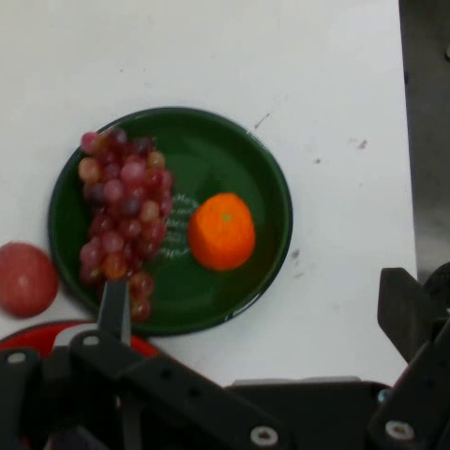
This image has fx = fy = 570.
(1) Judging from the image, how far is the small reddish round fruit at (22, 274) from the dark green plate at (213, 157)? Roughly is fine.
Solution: 207 millimetres
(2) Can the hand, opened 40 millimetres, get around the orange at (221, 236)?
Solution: No
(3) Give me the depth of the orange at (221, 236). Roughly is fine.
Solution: 476 millimetres
